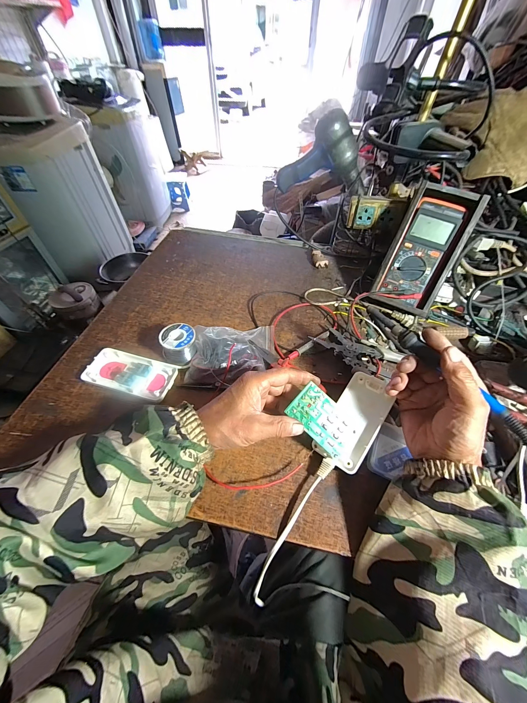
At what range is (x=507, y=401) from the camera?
365 millimetres

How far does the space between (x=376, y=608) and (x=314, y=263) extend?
1.866ft

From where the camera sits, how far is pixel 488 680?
0.185m

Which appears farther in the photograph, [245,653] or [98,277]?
[98,277]

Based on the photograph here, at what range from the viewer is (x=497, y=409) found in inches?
9.85

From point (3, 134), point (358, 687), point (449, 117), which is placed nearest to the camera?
point (358, 687)

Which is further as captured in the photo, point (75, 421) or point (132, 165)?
point (132, 165)

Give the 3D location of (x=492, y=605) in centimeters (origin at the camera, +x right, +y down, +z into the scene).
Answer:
(18.1, 20.1, 20.4)

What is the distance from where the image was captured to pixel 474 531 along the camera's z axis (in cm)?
22.5

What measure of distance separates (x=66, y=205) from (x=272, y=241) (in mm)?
1339

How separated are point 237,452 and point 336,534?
14.4 centimetres

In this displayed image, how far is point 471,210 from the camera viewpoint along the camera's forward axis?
1.384 feet

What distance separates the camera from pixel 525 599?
201 millimetres

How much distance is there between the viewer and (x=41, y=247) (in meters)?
1.333

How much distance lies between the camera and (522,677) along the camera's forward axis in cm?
18.8

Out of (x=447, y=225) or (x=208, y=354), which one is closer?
(x=208, y=354)

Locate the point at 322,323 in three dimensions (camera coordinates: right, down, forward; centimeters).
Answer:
(11.0, -5.3, 48.1)

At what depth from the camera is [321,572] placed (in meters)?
0.485

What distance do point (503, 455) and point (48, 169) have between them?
1898 millimetres

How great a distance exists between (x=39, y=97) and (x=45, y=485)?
182.5 centimetres

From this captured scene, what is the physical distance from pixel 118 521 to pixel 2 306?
149.5 centimetres

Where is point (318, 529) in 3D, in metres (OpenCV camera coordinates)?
(0.061, 0.198, 0.287)

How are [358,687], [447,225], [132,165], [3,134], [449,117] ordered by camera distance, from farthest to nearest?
[132,165] > [3,134] > [449,117] > [447,225] > [358,687]
